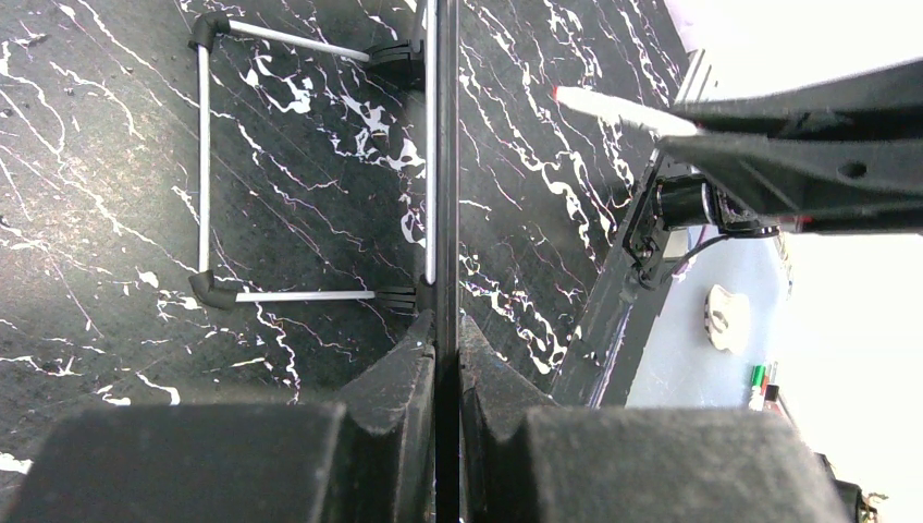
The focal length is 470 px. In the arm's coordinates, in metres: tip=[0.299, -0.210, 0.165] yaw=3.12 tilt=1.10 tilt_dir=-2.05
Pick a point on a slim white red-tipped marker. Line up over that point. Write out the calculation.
Slim white red-tipped marker: pixel (616, 109)
Where the gripper would land: (267, 308)
Offset right in the image: about 0.108 m
Offset up in the image: about 0.097 m
Image right, in the arm's axes = (cos(yaw), sin(yaw)) = (cos(3.12), sin(3.12)) = (-1.000, 0.022)
Image up, in the arm's axes = (-sin(yaw), cos(yaw)) = (-0.022, -1.000)
Move = offset right * image right + offset up * image up = 0.108 * (-1.000, 0.022) + 0.097 * (-0.022, -1.000) = (-0.110, -0.095) m
Goal = tip + move = (0.299, -0.210) + (-0.110, -0.095) = (0.189, -0.305) m
Length of the move = sqrt((-0.110)^2 + (-0.095)^2) = 0.145 m
Already lined up (within 0.02 m)? 0.145 >= 0.02, so no
